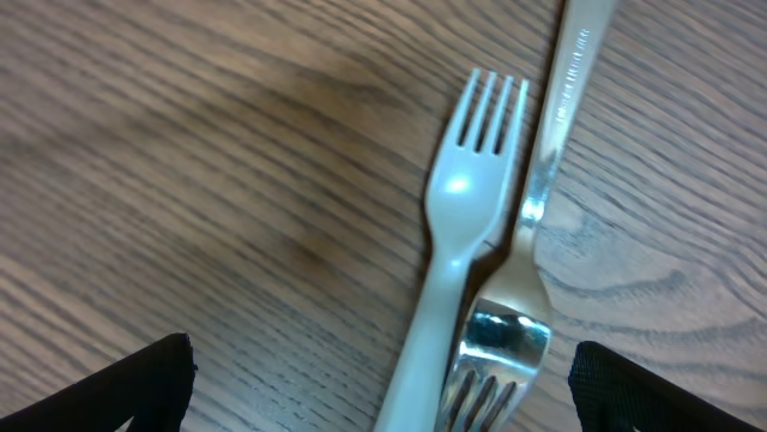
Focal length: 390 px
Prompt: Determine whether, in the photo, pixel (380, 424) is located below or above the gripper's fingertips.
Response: below

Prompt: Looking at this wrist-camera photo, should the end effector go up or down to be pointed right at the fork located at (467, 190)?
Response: up

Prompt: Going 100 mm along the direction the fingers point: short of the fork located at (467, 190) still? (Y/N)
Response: N

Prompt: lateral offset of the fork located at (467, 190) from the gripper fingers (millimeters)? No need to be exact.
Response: right by 29 mm

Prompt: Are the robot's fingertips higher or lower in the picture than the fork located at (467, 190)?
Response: lower

